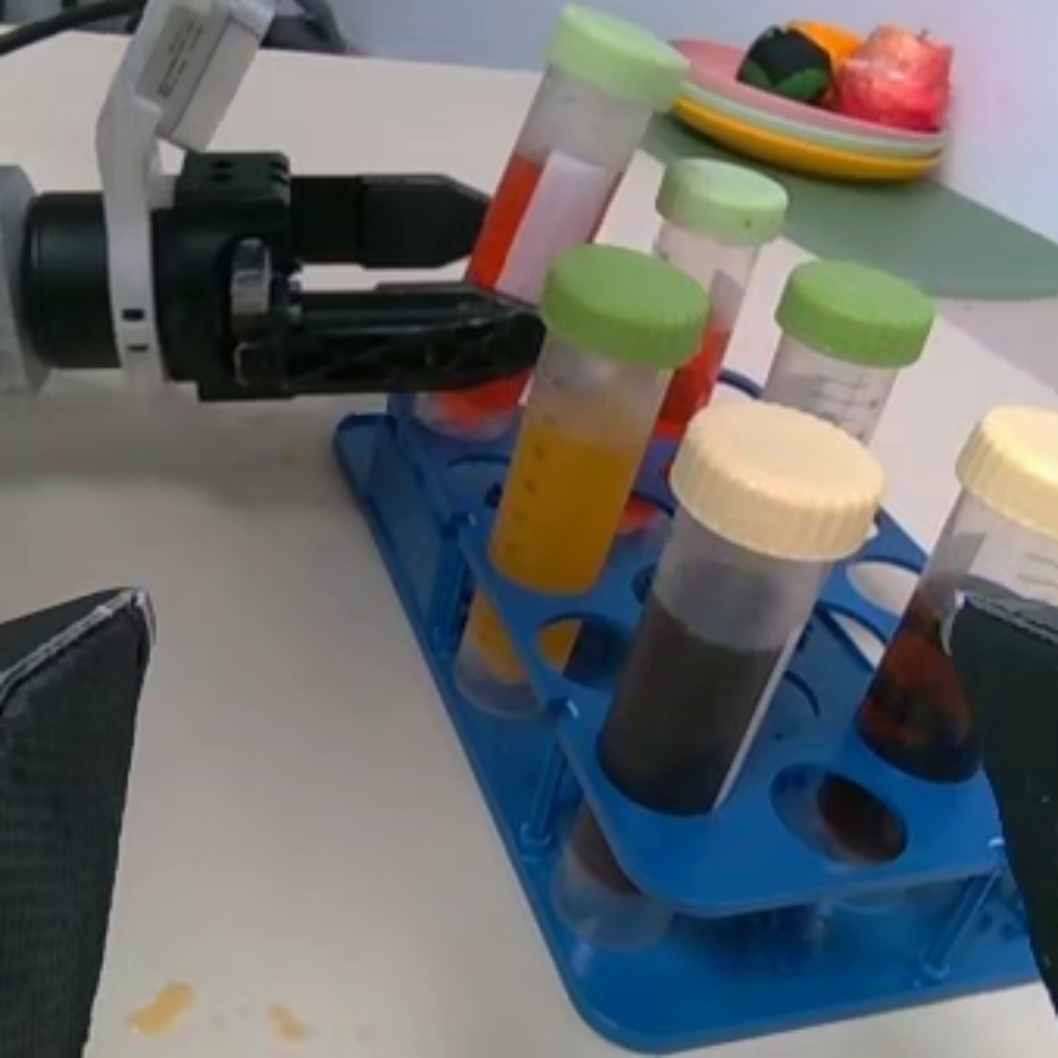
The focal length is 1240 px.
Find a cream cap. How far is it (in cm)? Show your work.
Pixel: (763, 475)
Opposite edges: (682, 450), (871, 513)
Size in pixels = √((871 - 682)² + (513 - 450)²) = 199 px
Real size ≈ 3.3 cm
Distance = focal length · real size / size in pixels = 1240 · 3.3 / 199 = 20.6 cm
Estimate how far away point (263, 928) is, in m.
0.248
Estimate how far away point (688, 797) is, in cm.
23.5
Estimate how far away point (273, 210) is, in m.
0.310
